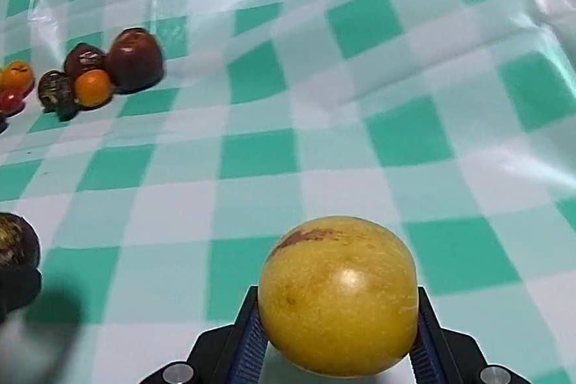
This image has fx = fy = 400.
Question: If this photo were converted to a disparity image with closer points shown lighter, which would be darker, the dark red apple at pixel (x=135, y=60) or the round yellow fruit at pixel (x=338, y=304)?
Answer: The dark red apple.

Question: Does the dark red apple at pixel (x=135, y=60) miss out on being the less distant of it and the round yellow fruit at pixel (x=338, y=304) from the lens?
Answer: Yes.

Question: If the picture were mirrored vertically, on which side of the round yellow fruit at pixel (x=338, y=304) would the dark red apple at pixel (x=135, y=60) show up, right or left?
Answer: Left.

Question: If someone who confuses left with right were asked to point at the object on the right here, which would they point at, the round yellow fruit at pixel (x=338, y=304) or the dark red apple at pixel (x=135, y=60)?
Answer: The dark red apple.

